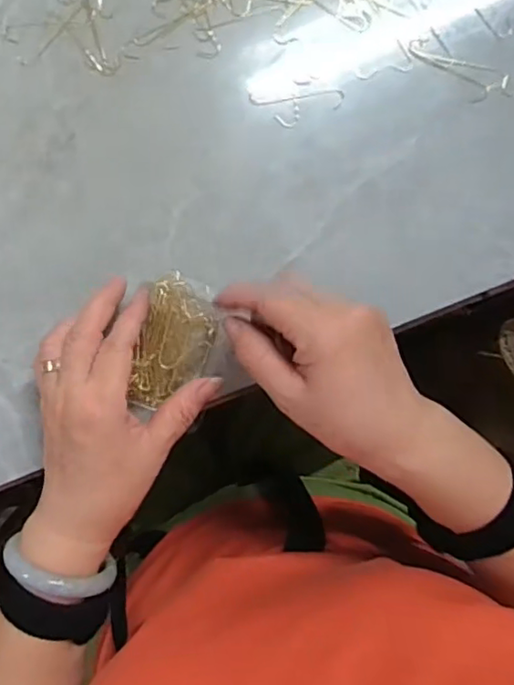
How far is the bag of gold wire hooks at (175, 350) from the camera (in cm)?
37.0
